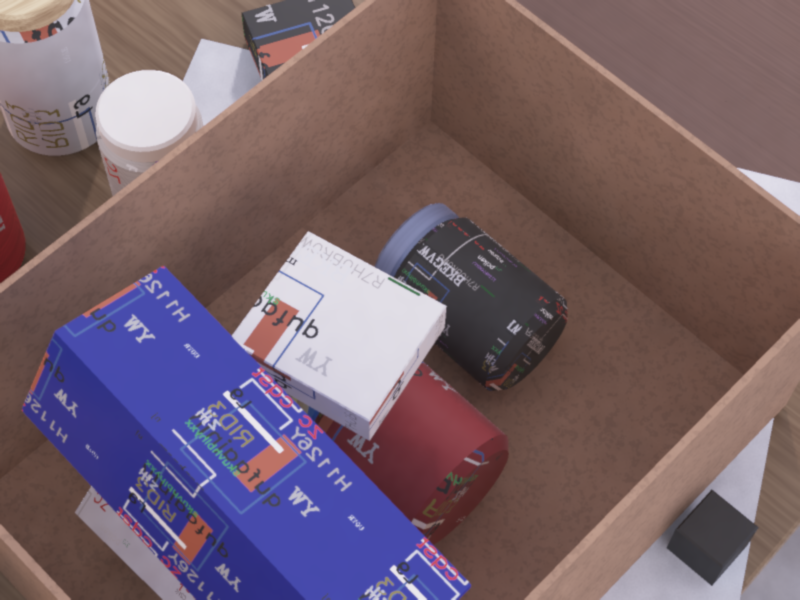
The box near (x=340, y=334) is how far from the camera (millimetres)? Roughly is fine.
Answer:
792
Depth reading at the spot at (x=778, y=80) (millimetres)? Roughly is fine.
Answer:
1303
the camera and the block near (x=711, y=537) less than 2000 mm apart? Answer yes or no.
Answer:
Yes
Would the jar near (x=477, y=295) be farther from the viewpoint than the spot at (x=300, y=585)? Answer yes or no.
Answer:
Yes
Report the depth value at the spot at (x=354, y=276). I need it in millimetres. Roughly is fine.
Answer:
808
